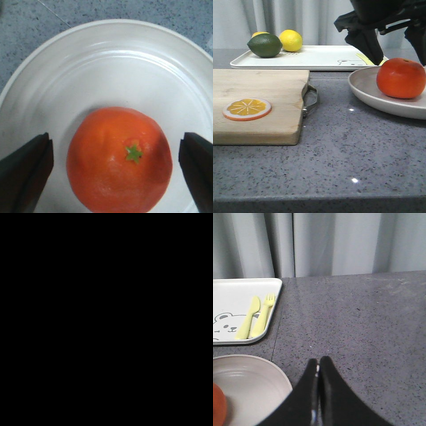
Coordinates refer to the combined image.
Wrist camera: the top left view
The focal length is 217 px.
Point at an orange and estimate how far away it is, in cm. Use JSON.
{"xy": [120, 159], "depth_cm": 12.1}
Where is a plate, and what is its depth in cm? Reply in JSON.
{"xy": [121, 58], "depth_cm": 20.0}
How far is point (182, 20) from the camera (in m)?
0.228
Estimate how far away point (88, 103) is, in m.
0.187
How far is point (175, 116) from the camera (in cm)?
20.0
